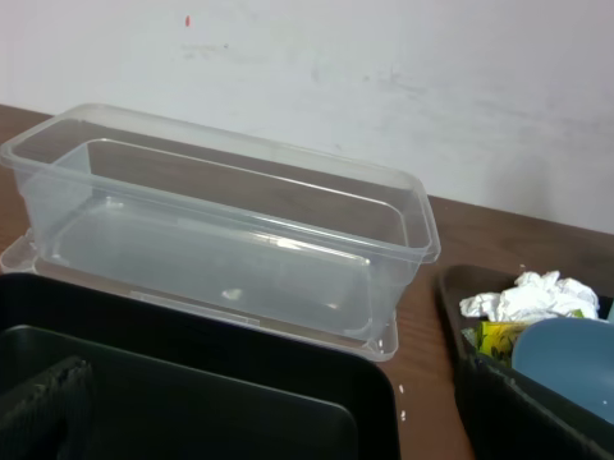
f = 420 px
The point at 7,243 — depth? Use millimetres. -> 346 mm
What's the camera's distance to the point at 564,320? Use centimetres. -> 34 cm
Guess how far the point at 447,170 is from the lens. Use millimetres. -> 613 mm
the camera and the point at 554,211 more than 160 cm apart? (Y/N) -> N
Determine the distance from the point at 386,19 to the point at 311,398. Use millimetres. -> 450 mm
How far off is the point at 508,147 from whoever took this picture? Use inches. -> 23 in
